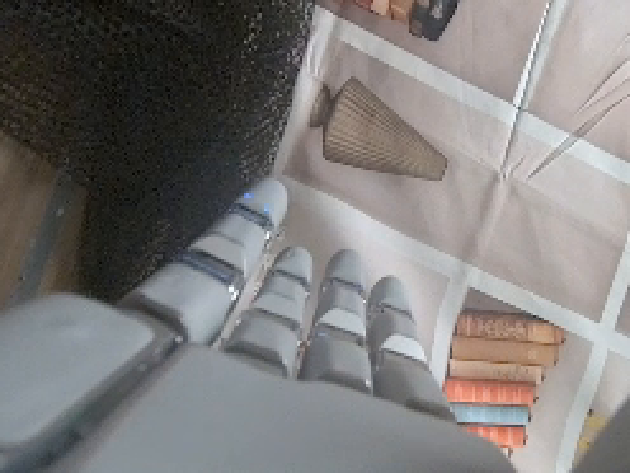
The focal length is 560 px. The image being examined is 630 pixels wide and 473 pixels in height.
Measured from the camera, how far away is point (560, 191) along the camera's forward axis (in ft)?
1.72

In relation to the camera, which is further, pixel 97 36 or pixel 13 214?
pixel 13 214

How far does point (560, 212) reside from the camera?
523 millimetres

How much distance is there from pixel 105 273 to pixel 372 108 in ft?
1.02

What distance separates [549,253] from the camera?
523 millimetres

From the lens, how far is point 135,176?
242 mm

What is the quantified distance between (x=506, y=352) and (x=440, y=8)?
0.31 meters

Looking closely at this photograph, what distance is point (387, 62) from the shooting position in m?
0.54

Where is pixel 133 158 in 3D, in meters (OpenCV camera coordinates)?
(-0.066, -0.027, 0.233)

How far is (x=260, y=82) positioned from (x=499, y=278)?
1.248 feet

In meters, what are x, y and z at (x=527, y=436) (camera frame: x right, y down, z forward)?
(0.209, 0.181, 0.522)

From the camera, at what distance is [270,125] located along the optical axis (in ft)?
0.81

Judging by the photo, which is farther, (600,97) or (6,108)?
(600,97)

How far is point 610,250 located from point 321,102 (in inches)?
12.32

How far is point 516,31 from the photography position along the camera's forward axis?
0.53m

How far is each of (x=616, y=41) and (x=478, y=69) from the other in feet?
0.47

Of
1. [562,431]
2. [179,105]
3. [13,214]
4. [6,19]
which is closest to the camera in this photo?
[6,19]

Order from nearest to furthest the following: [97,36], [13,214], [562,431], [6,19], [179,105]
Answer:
[6,19] < [97,36] < [179,105] < [13,214] < [562,431]

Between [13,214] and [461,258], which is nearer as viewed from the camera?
[13,214]

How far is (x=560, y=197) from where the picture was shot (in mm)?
523

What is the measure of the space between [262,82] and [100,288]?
0.480ft

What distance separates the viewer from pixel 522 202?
1.724ft

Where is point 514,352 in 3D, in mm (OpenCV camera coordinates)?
(196, 105, 524)
